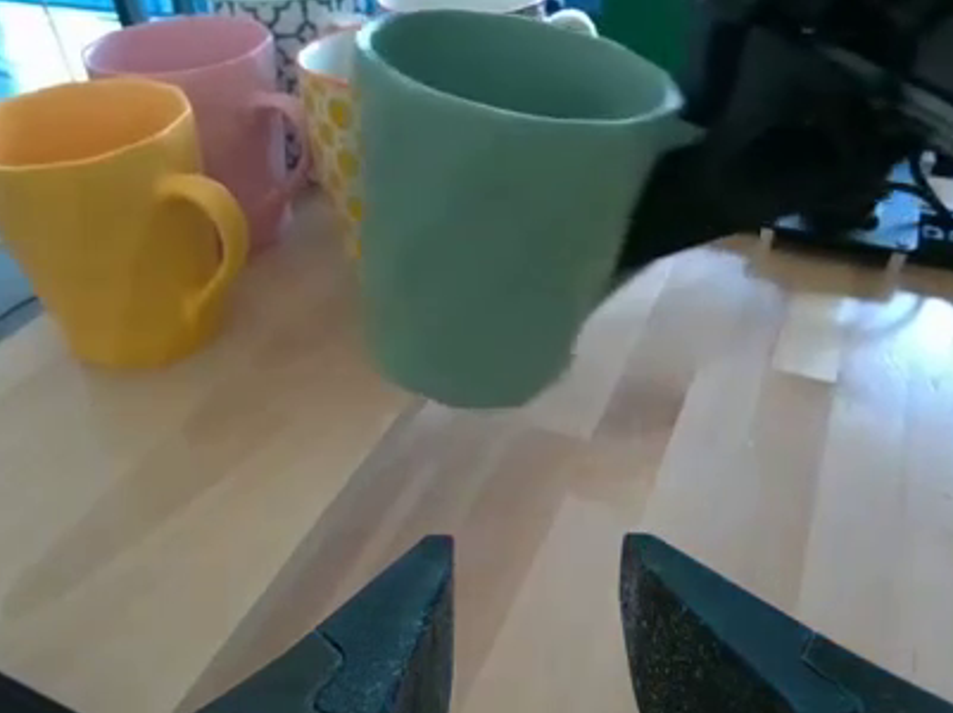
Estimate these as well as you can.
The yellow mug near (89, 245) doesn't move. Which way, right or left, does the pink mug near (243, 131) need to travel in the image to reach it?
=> Left.
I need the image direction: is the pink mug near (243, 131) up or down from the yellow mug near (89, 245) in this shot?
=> Up.
